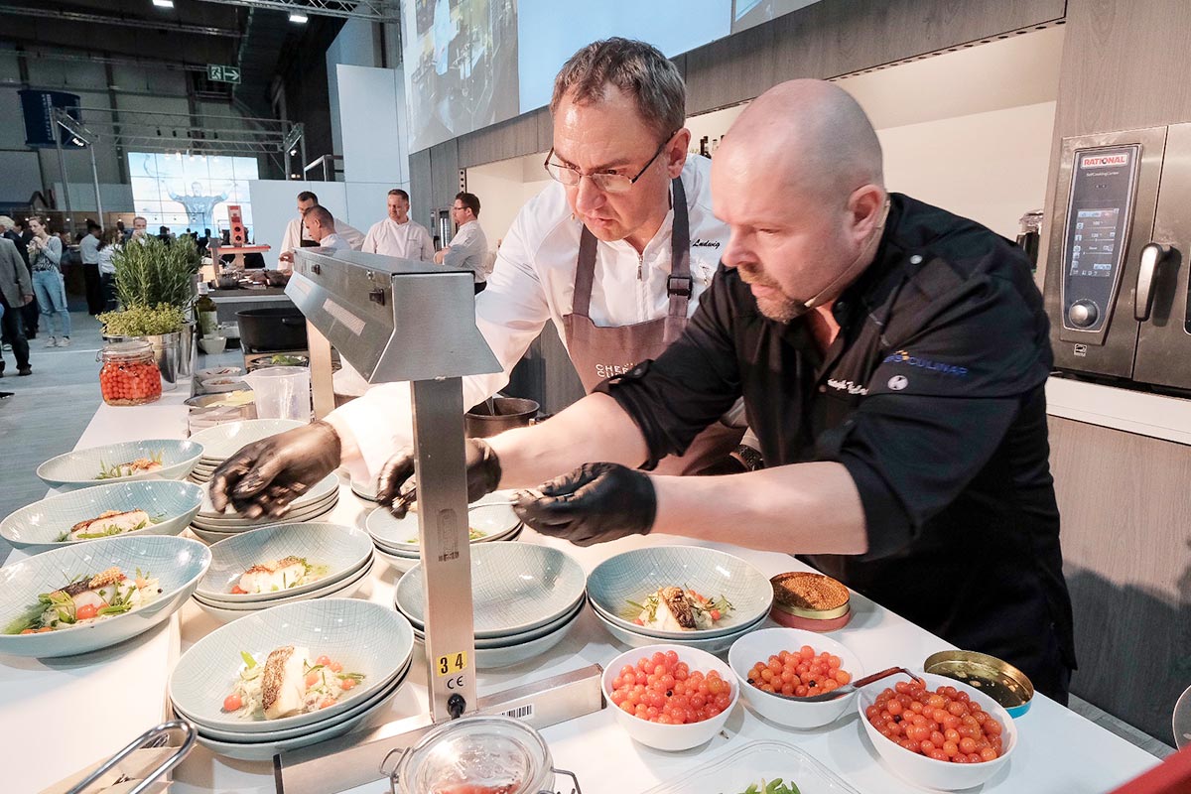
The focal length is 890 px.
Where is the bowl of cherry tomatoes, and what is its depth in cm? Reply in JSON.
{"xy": [793, 675], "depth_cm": 86.3}
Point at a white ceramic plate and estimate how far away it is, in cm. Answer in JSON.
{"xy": [300, 627], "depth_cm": 95.4}
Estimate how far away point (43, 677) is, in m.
0.90
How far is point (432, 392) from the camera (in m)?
0.70
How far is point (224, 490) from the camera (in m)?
0.92
